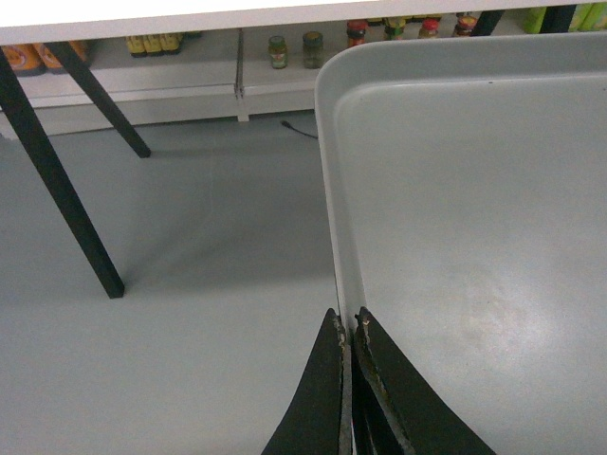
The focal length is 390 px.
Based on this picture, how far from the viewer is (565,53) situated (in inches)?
6.43

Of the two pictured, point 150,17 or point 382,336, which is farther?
point 150,17

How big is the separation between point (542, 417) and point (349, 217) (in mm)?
79

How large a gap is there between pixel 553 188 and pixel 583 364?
0.064 metres

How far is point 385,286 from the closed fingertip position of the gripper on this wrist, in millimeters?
22

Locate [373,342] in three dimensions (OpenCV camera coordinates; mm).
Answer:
(13, 23, 81)

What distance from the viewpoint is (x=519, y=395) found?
0.325 ft

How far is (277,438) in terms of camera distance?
0.061 m

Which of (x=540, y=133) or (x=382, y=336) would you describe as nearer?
(x=382, y=336)

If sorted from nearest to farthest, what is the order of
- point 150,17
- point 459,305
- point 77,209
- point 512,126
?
point 459,305
point 512,126
point 150,17
point 77,209

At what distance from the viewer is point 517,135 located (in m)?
0.154

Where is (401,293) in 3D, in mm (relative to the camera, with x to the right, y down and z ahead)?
(27, 18, 115)

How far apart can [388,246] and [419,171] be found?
0.126 ft

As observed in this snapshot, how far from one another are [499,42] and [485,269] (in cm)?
10.4

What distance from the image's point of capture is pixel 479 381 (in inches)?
3.99

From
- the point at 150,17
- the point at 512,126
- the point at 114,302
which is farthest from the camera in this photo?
the point at 114,302

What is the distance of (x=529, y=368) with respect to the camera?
0.337ft

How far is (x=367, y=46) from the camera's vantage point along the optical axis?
6.45 inches

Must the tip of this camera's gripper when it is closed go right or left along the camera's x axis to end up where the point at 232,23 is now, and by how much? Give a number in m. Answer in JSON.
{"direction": "left", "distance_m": 0.102}

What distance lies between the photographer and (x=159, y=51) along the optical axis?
4.580ft

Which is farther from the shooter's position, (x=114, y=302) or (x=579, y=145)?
(x=114, y=302)

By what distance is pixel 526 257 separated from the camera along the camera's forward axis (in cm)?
12.1

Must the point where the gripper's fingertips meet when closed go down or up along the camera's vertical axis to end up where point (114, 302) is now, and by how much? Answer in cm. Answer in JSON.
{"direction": "down", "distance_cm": 16.2}

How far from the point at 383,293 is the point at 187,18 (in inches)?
18.51

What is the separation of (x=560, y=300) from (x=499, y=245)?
2.3 centimetres

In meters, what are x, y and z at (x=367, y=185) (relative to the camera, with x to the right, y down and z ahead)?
(0.021, -0.018, 0.142)

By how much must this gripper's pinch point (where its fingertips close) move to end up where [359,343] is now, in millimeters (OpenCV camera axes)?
(2, 2, -15)
